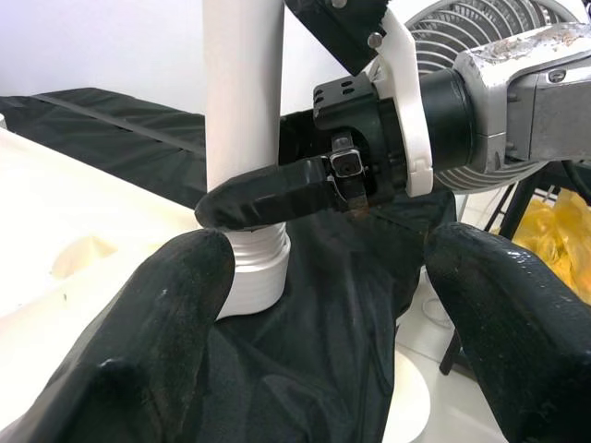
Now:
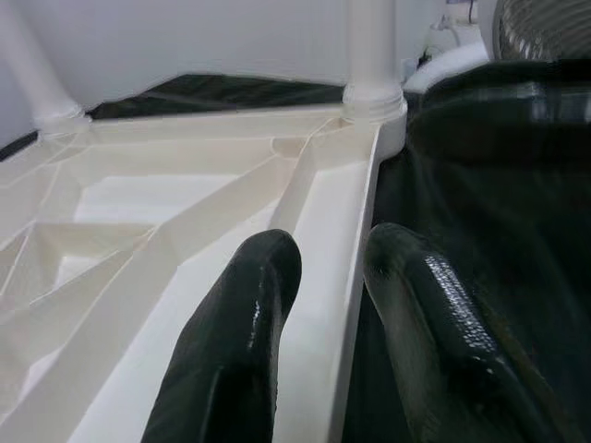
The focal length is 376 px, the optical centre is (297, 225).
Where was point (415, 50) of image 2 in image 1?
hidden
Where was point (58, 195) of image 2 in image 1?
out of view
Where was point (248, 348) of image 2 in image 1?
on the gripper
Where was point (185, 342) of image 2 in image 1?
on the gripper
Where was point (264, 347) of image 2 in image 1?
on the gripper
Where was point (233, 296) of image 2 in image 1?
on the gripper
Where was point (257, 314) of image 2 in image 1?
on the gripper
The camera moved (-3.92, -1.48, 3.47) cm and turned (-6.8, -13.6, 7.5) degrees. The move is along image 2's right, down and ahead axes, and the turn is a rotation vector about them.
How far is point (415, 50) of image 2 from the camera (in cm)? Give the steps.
Match in image 1: hidden, so can't triangulate
Depth by eye: about 88.4 cm
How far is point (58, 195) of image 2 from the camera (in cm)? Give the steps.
Match in image 1: out of view, so can't triangulate
Depth by eye: about 32.2 cm
